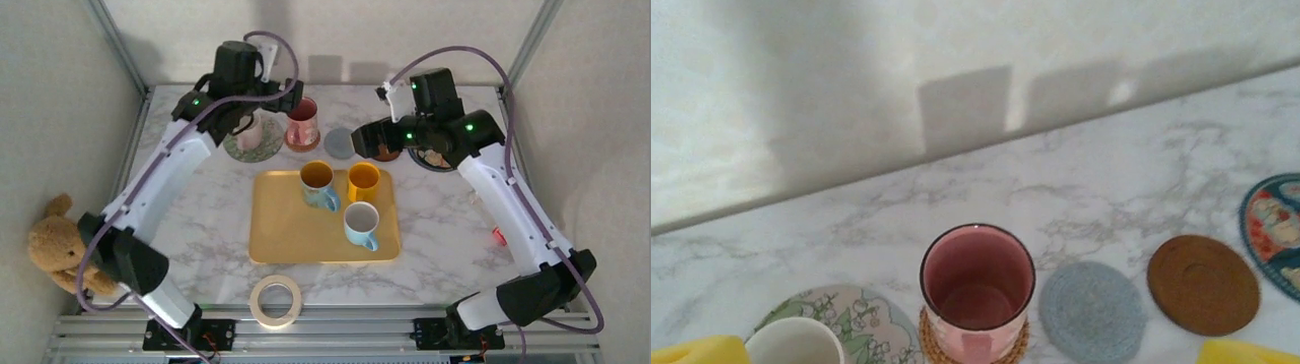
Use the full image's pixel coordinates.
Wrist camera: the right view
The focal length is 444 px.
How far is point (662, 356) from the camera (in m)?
0.082
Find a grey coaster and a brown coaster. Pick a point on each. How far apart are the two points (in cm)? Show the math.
Grey coaster: pixel (1093, 311), depth ≈ 43.9 cm
Brown coaster: pixel (1203, 283), depth ≈ 45.1 cm
Gap across the image ≈ 12.0 cm
Depth gap = 45.1 - 43.9 = 1.2 cm
Straight-line distance = sqrt(gap across the image^2 + depth gap^2) = sqrt(12.0^2 + 1.2^2) = 12.1 cm
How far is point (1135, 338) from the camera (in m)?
0.425
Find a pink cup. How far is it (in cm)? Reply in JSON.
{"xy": [977, 287], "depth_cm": 44.1}
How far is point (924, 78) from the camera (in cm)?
44.9
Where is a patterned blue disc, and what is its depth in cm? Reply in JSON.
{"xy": [1291, 239], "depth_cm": 48.2}
